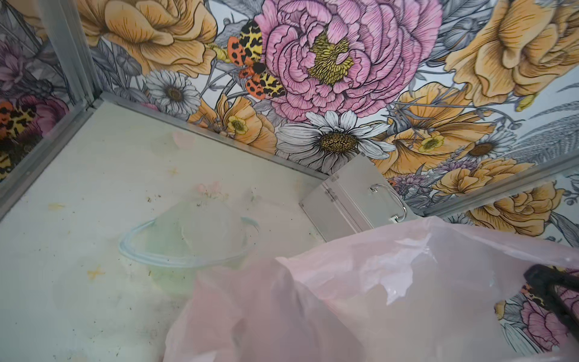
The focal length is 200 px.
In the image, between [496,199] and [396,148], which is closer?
[396,148]

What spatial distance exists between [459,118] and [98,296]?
81.3cm

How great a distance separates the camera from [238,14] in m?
0.368

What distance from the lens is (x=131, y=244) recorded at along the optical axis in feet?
1.246

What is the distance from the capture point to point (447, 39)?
37.2cm

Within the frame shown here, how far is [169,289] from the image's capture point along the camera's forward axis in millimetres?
372

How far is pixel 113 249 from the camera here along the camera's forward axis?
1.199ft

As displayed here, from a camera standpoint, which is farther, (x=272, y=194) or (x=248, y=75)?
(x=272, y=194)

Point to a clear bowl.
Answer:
(188, 241)

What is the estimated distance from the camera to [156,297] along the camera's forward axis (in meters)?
0.359

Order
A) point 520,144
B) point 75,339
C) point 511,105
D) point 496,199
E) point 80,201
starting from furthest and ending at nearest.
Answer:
point 496,199 → point 520,144 → point 511,105 → point 80,201 → point 75,339

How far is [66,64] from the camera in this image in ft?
1.404

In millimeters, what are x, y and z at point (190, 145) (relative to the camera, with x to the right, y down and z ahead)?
(-238, -70, 528)

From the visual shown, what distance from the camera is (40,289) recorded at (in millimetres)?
307

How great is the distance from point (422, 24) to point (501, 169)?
55.7 centimetres

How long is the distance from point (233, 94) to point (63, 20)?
1.065 feet

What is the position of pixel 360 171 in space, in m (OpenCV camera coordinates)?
(0.198, -0.008, 0.511)

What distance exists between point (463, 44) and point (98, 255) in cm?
74.8
